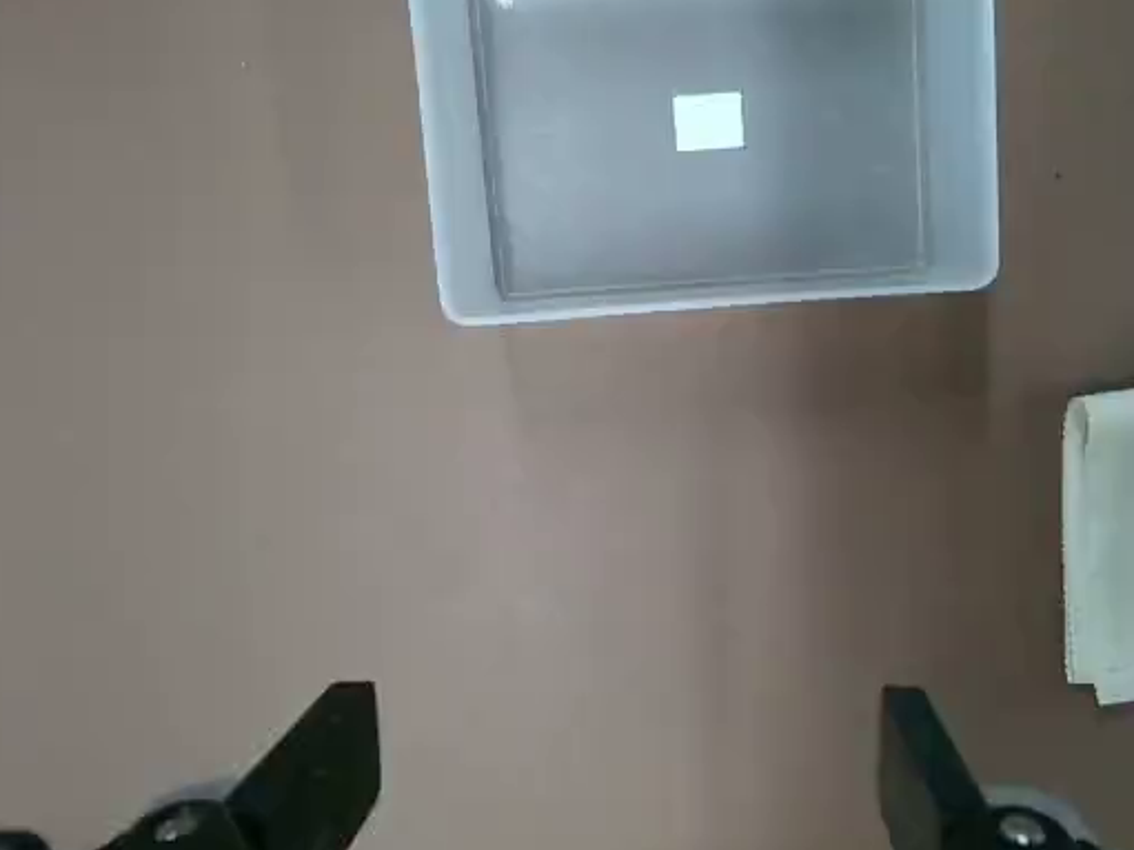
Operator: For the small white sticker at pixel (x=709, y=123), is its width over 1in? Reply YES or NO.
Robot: YES.
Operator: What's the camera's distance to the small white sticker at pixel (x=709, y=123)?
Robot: 580mm or so.
